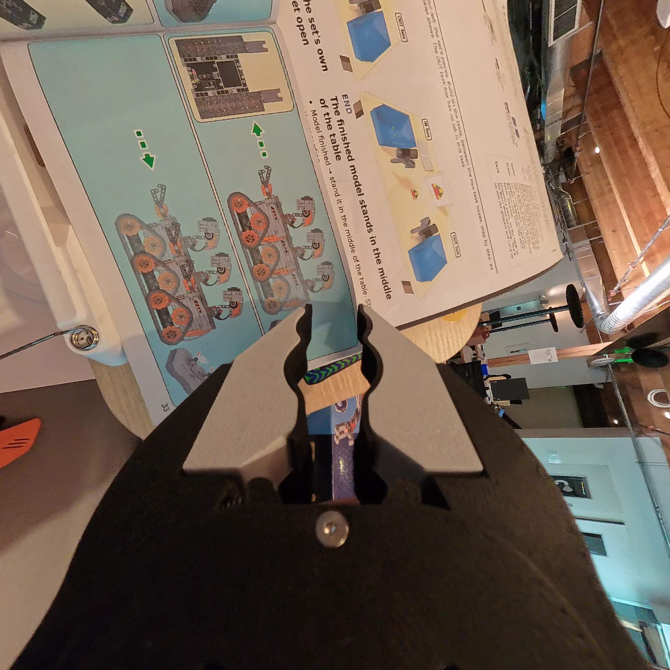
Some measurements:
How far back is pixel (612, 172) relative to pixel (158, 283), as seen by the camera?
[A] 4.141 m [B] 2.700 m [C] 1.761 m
A
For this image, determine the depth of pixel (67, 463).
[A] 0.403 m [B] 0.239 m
B
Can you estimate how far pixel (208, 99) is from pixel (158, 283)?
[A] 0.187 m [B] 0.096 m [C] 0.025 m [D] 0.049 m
B
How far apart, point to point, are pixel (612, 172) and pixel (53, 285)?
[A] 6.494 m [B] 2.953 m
A
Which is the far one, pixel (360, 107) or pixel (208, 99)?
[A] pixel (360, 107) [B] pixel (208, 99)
A
